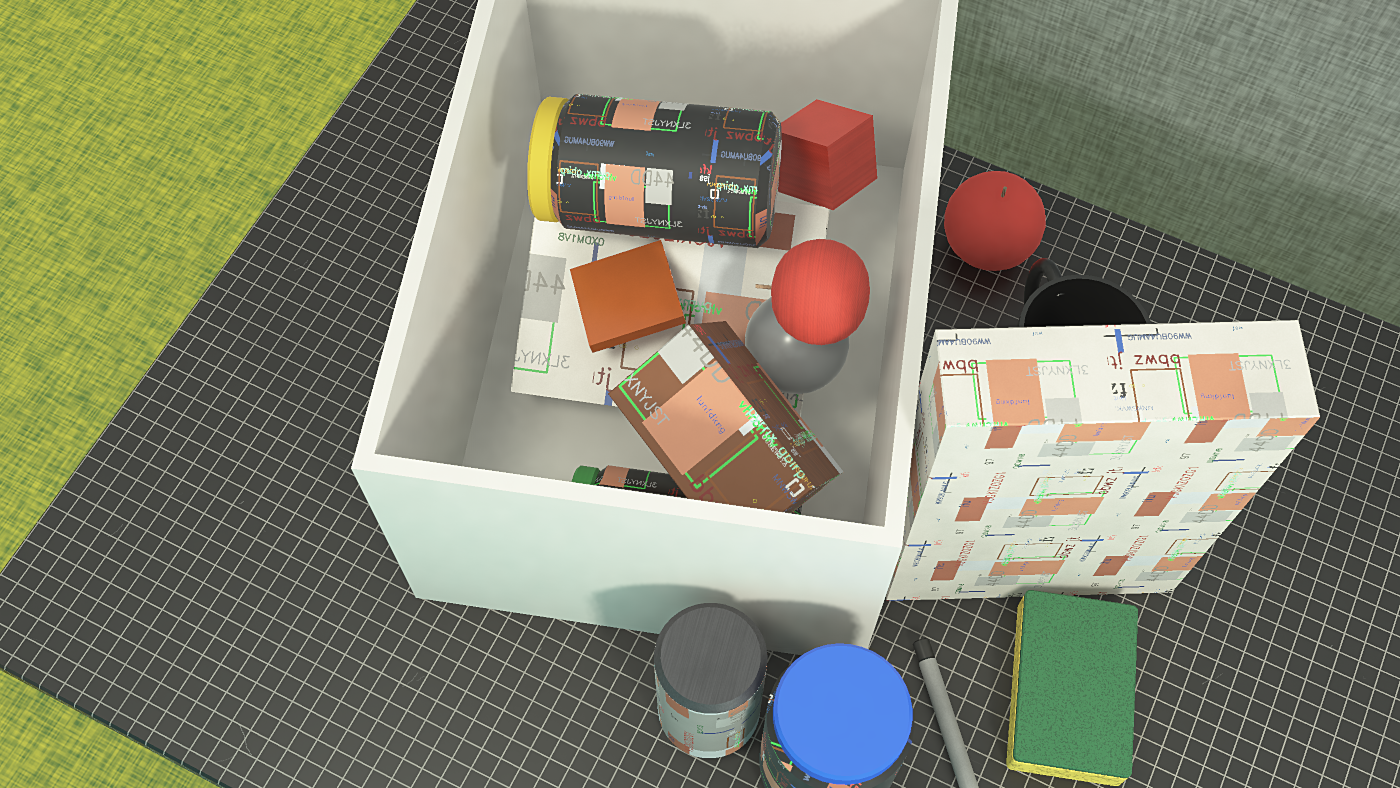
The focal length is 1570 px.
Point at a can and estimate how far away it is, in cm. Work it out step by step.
Pixel: (709, 679)
Endpoints: (655, 680), (764, 680)
Size in the image = 764 − 655 = 109 px
Actual size ≈ 6.3 cm
Depth = focal length × actual size ÷ size in the image = 1570 × 6.3 ÷ 109 = 90.7 cm
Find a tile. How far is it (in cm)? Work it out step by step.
Pixel: (627, 296)
Endpoints: (580, 311), (673, 281)
Size in the image = √((673 − 580)² + (311 − 281)²) = 98 px
Actual size ≈ 6.4 cm
Depth = focal length × actual size ÷ size in the image = 1570 × 6.4 ÷ 98 = 102.5 cm
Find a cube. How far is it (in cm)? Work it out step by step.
Pixel: (827, 154)
Endpoints: (826, 207), (831, 103)
Size in the image = √((831 − 826)² + (207 − 103)²) = 104 px
Actual size ≈ 7.1 cm
Depth = focal length × actual size ÷ size in the image = 1570 × 7.1 ÷ 104 = 107.2 cm
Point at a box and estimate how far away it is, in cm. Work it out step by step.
Pixel: (1092, 453)
Endpoints: (910, 465), (1287, 455)
Size in the image = √((1287 − 910)² + (465 − 455)²) = 377 px
Actual size ≈ 20.2 cm
Depth = focal length × actual size ÷ size in the image = 1570 × 20.2 ÷ 377 = 84.1 cm
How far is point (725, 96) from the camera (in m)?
1.151
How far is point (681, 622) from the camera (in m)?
0.917
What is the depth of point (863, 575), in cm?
88.1
